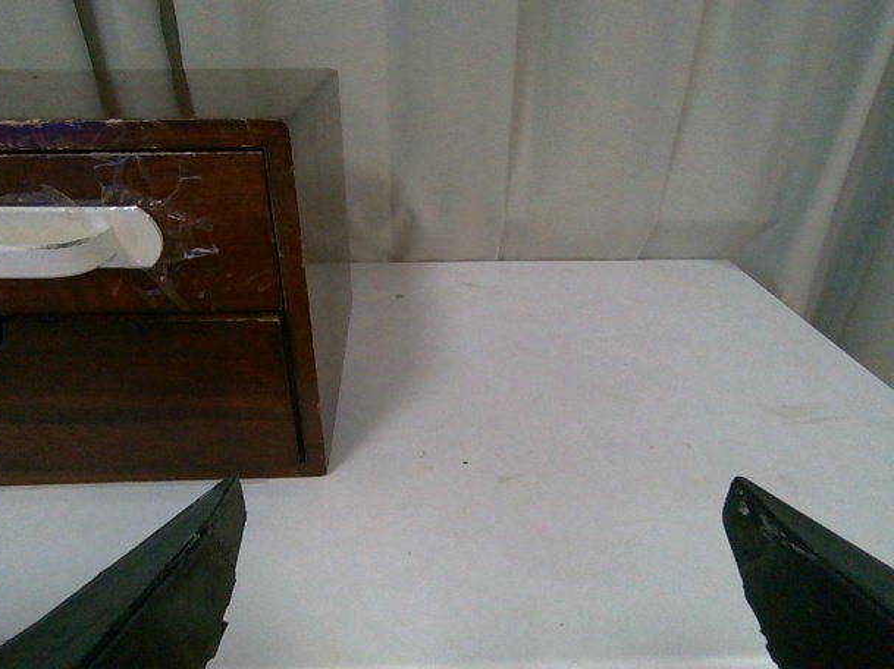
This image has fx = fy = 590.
1. Is the handle at (116, 234) sitting left or right of the fingertips?
Options: right | left
left
2. From the wrist camera view, how far is the drawer at (103, 396) from the fingertips?
Options: 0.288 metres | 2.023 metres | 0.551 metres | 1.056 metres
0.288 metres
3. How far in the gripper's pointing direction does the handle at (116, 234) lie beyond the fingertips?
Options: 0.091 metres | 0.044 metres | 0.190 metres | 0.021 metres
0.190 metres
